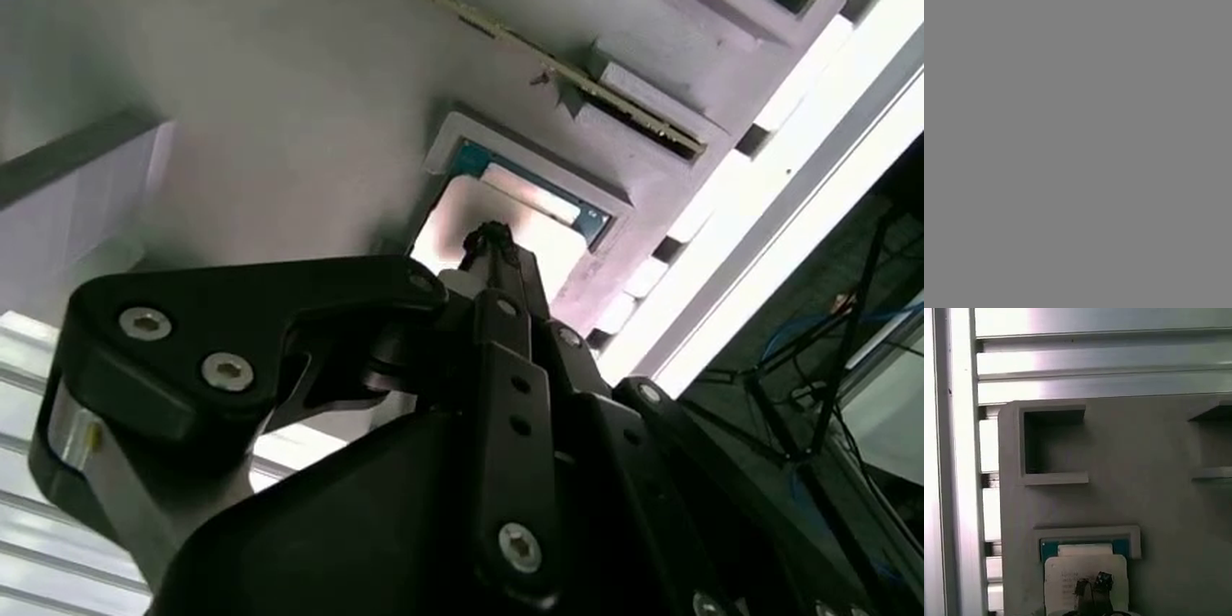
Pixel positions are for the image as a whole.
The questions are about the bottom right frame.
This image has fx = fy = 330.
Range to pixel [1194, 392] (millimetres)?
The camera is 195 millimetres from pixel [1194, 392].
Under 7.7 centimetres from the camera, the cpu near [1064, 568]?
nope
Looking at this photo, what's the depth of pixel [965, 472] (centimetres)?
That's 18.7 centimetres.
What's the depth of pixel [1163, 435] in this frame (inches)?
Estimated at 7.3 inches.
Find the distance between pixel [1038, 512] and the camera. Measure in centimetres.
Roughly 18.2 centimetres from the viewpoint.
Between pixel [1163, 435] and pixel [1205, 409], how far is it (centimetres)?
My estimate is 3.0 centimetres.
